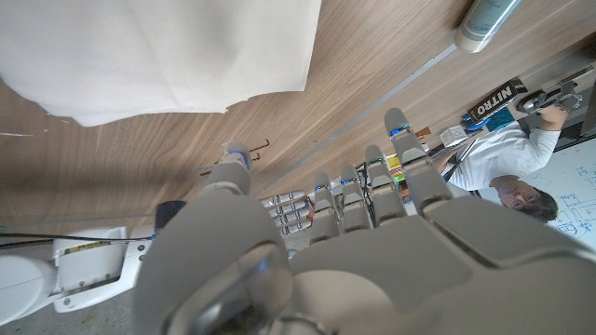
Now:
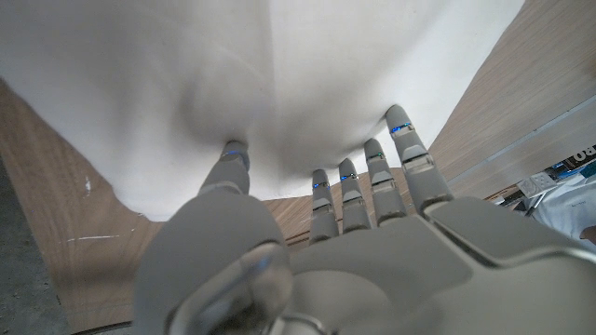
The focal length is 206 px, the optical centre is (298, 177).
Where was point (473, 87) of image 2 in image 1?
[331, 21]
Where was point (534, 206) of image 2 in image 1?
[461, 159]
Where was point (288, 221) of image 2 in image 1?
[209, 142]
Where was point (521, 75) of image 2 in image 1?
[371, 15]
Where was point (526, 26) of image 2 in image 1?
out of view
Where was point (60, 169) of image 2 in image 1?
out of view
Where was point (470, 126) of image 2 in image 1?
[347, 60]
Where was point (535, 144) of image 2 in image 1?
[421, 89]
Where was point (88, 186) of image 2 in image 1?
out of view
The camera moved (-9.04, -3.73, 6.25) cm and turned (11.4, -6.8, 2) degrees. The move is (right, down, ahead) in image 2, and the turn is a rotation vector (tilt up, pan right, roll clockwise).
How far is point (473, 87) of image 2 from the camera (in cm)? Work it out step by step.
In image 1: (331, 21)
Lens distortion: small, but non-square pixels can throw off triangulation
Depth by eye ≈ 17.3 cm
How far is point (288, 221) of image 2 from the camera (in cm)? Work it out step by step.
In image 1: (209, 142)
Lens distortion: small
Corrected for the turn = (209, 142) rotated by (-11.4, 6.8, -2) degrees = (237, 186)
Shift in x = 237 − 288 = -51 px
Pixels from centre = 237 − 298 = -61 px
Depth = (focal length × move right − pixels from centre × move ahead) / shift = (206 × (-9.04) − (-61) × 6.25) / (-51) = (-1862.24 − (-381.25)) / (-51) = -1480.99 / (-51) = 29.0 cm
